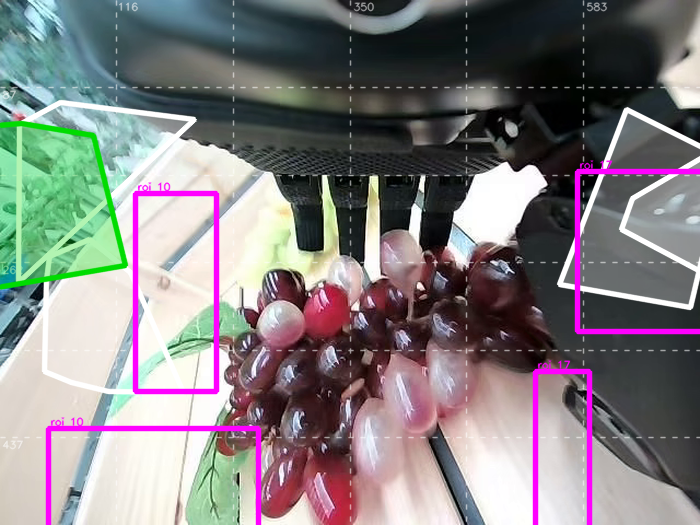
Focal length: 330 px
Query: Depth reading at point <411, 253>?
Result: I'd say 5.6 inches.
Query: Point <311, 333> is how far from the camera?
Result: Its depth is about 5.7 inches.
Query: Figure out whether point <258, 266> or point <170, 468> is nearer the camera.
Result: Point <170, 468> is closer to the camera.
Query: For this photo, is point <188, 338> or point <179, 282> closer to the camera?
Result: Pretty sure it's point <188, 338>.
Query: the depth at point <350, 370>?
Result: That's 5.6 inches.
